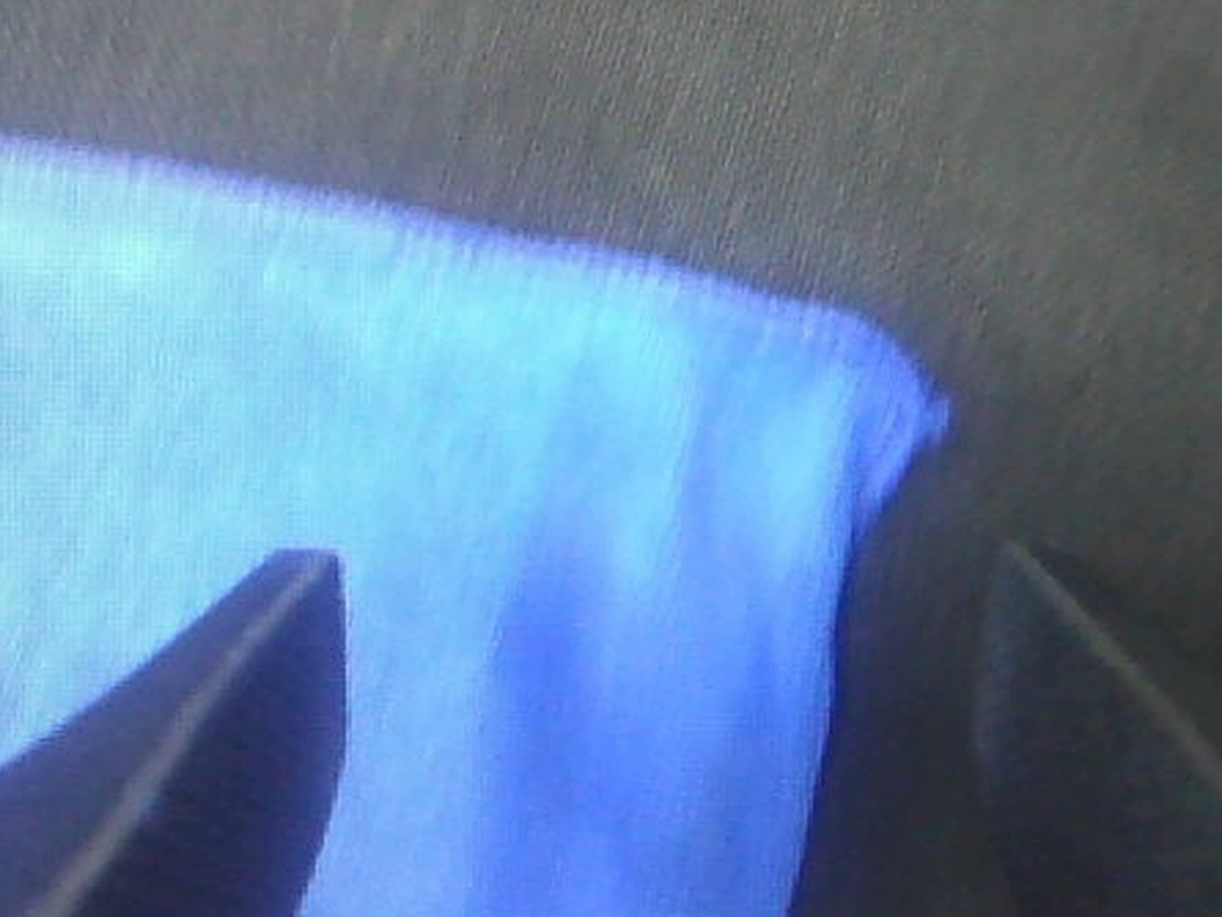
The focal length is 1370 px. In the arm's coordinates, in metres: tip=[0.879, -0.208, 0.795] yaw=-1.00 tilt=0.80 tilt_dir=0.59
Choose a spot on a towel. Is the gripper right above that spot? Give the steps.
Towel: pixel (89, 380)
Going straight down, the gripper lands at: (658, 703)
Gap right in the image ~ -0.069 m
Gap up in the image ~ 0.038 m
Image right, in the arm's axes = (cos(yaw), sin(yaw)) = (cos(-1.00), sin(-1.00)) = (0.540, -0.841)
Image up, in the arm's axes = (-sin(yaw), cos(yaw)) = (0.841, 0.540)
Move = gap right * image right + gap up * image up = -0.069 * (0.540, -0.841) + 0.038 * (0.841, 0.540) = (-0.005, 0.079) m
Target = tip + move = (0.879, -0.208) + (-0.005, 0.079) = (0.874, -0.129) m
Distance to move = sqrt((-0.005)**2 + 0.079**2) = 0.079 m
Lined up (within 0.02 m)? 0.079 >= 0.02, so no
